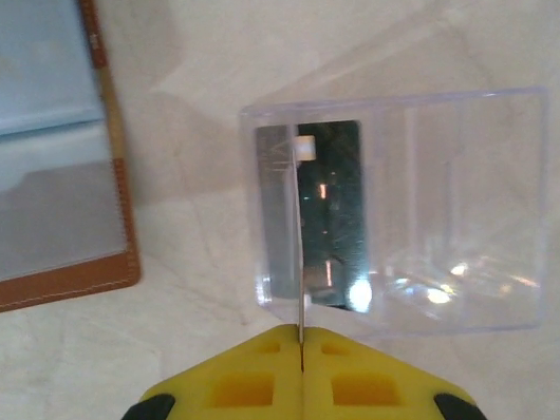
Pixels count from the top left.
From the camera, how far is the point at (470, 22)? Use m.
Around 0.209 m
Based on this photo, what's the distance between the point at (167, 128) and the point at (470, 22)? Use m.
Around 0.166 m
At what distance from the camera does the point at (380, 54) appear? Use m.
Around 0.207 m
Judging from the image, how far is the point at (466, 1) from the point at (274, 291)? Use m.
Around 0.183 m
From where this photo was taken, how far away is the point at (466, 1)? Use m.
Around 0.207 m
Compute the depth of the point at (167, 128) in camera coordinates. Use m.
Around 0.201 m
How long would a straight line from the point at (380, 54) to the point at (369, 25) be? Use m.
Around 0.015 m
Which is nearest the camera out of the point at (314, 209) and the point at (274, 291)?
The point at (314, 209)
